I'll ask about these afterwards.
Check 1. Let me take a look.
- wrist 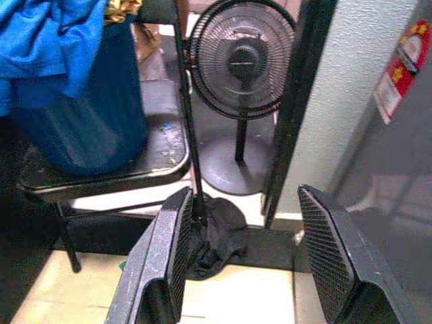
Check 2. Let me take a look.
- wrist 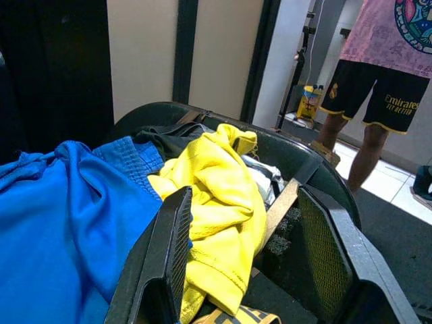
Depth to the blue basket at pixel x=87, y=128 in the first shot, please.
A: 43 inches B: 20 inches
B

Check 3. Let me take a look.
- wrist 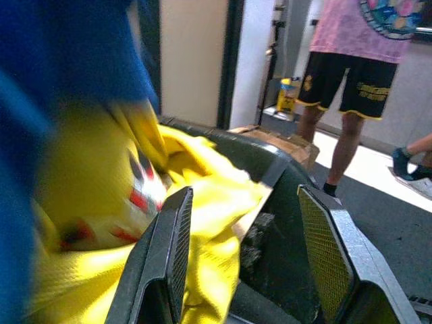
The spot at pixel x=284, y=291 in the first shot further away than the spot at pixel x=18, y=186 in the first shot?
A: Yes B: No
A

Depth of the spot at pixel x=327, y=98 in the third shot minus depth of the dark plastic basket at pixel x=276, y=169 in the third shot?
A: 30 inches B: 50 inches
A

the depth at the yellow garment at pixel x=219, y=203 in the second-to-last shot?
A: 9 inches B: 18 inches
A

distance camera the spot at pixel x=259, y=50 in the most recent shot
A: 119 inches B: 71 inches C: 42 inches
C

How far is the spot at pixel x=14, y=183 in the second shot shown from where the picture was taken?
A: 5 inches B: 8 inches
B

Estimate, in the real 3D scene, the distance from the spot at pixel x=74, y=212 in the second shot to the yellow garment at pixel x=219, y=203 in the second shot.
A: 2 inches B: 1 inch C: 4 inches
C

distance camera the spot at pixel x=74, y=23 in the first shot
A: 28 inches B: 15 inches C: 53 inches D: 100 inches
B

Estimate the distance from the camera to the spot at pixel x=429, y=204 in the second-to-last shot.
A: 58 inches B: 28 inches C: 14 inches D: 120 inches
A

